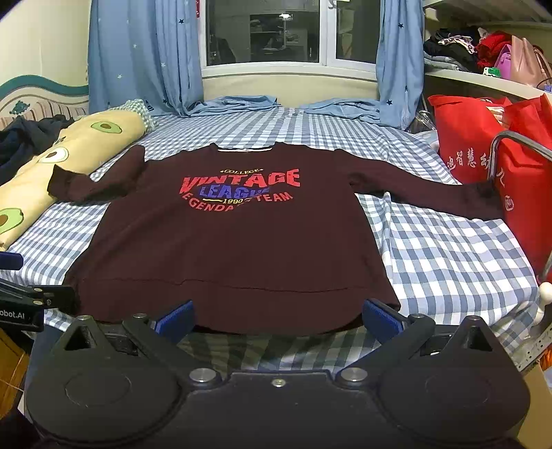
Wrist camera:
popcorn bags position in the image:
can't see any popcorn bags
